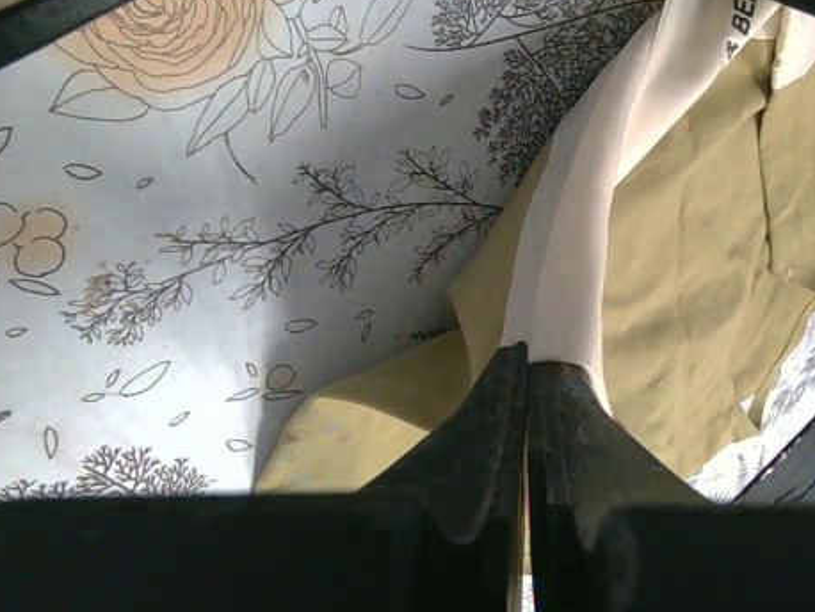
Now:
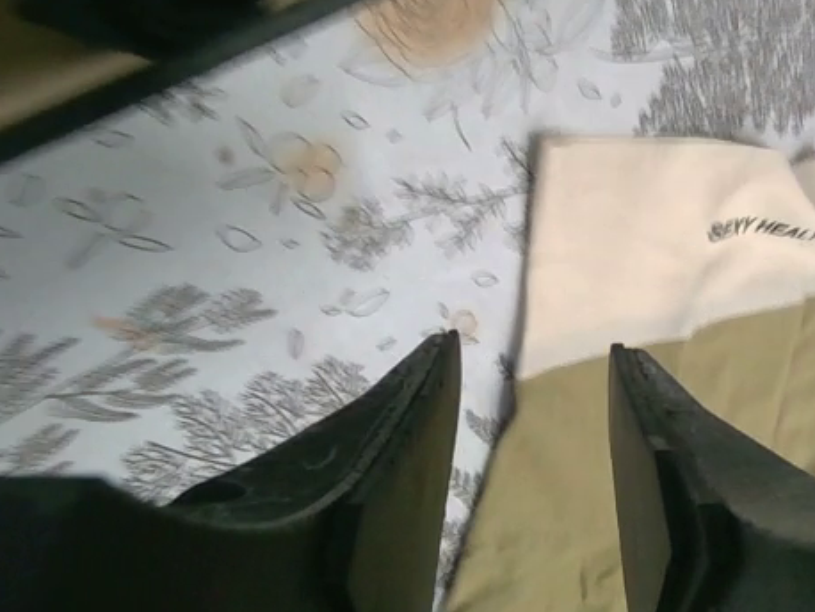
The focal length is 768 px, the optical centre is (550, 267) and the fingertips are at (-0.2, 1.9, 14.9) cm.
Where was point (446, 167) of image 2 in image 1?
[224, 206]
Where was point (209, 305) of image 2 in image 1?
out of view
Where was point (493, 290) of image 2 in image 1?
[313, 335]
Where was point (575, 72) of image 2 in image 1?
[386, 70]
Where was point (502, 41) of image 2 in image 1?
[279, 45]
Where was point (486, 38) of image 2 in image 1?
[256, 44]
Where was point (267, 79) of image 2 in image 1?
out of view
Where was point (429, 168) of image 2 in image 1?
[201, 211]
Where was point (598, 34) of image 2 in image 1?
[412, 21]
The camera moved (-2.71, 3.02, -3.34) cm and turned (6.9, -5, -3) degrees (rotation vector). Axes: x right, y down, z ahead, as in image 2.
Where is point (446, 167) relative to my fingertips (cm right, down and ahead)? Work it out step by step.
Match in image 1: (224, 206)
Lens distortion: small
With the camera's turn undone = (224, 206) rotated by (-6.9, 5, 3) degrees = (303, 284)
Shift in x = 303 - 446 = -143 px
Pixels from centre = 303 - 550 = -247 px
Depth = (focal length * move right - pixels from centre * move ahead) / shift = (768 * (-2.71) - (-247) * (-3.34)) / (-143) = (-2081.28 - 824.98) / (-143) = -2906.26 / (-143) = 20.3 cm
Right of the camera = (x - centre x) * depth / focal length = (446 - 550) * 20.3 / 768 = -2.7 cm
Down from the camera = (y - centre y) * depth / focal length = (167 - 267) * 20.3 / 768 = -2.6 cm
From the fingertips = (right, down, depth) - fingertips = (-2.7, -2.6, 20.3) - (-0.2, 1.9, 14.9) = (-2.5, -4.5, 5.4) cm
Would the fingertips close on that exact spot? no
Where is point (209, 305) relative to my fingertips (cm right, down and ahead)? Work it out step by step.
Match in image 1: out of view, so can't triangulate
Depth ~ 17.5 cm
Right of the camera = (x - centre x) * depth / focal length = (209 - 550) * 17.5 / 768 = -7.8 cm
Down from the camera = (y - centre y) * depth / focal length = (305 - 267) * 17.5 / 768 = 0.9 cm
From the fingertips = (right, down, depth) - fingertips = (-7.8, 0.9, 17.5) - (-0.2, 1.9, 14.9) = (-7.6, -1.0, 2.6) cm
Would the fingertips close on that exact spot? no
